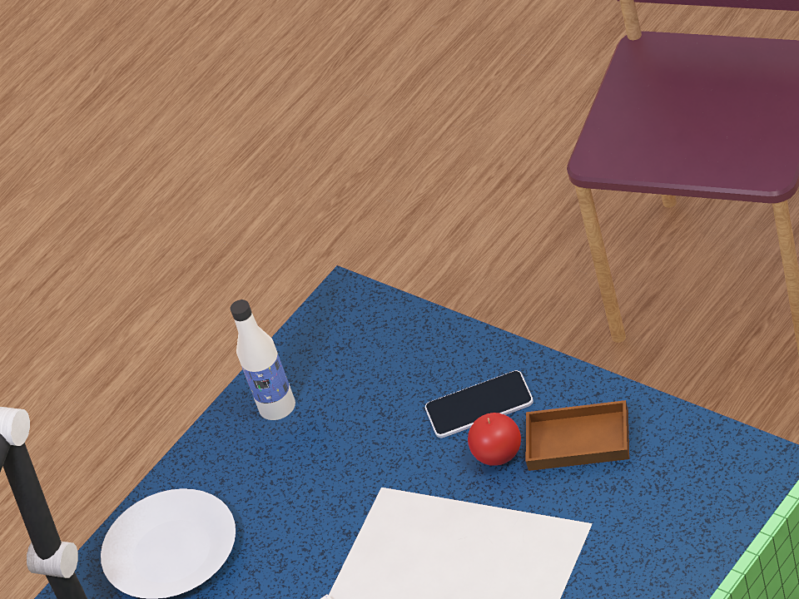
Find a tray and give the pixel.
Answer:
[577,435]

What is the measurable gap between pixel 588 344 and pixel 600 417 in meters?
1.257

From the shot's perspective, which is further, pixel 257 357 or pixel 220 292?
pixel 220 292

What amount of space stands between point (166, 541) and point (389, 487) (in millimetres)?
353

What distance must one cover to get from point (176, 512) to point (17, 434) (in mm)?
498

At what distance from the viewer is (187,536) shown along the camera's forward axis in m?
4.232

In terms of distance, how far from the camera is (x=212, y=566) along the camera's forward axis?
4164mm

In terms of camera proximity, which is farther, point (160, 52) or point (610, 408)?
point (160, 52)

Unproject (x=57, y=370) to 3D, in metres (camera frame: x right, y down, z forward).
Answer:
(-0.712, 0.148, 5.750)

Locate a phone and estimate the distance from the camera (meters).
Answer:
(478, 403), 4.286 meters

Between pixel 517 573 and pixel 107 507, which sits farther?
pixel 107 507

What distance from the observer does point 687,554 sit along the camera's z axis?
4000 mm

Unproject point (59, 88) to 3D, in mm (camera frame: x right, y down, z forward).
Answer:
(-789, -489, 6402)

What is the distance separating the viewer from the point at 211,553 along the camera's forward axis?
13.758 feet

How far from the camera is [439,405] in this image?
4.300 metres

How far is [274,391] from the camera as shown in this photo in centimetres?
432.4

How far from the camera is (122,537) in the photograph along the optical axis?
424.7 centimetres

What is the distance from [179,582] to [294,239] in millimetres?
1795

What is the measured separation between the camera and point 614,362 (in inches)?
213.40
